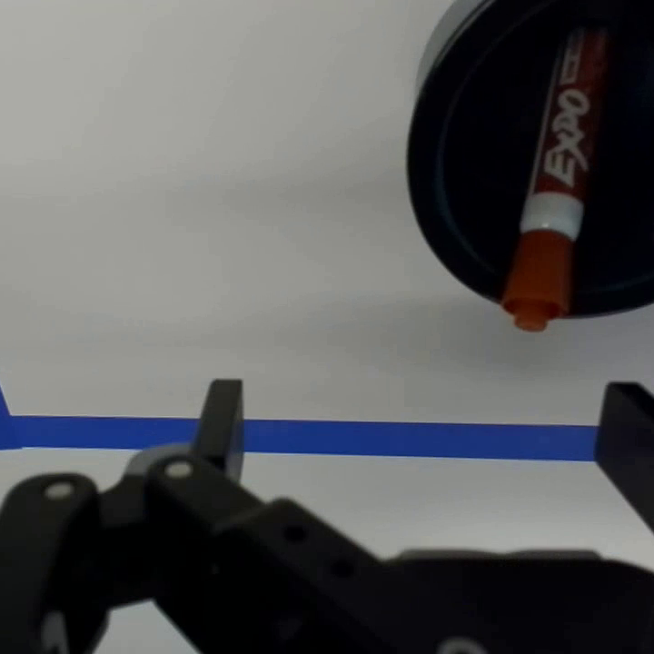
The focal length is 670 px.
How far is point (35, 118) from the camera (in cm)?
29.3
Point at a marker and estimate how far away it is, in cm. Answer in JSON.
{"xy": [536, 298], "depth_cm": 18.9}
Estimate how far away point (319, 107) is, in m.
0.28
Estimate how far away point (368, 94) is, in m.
0.27
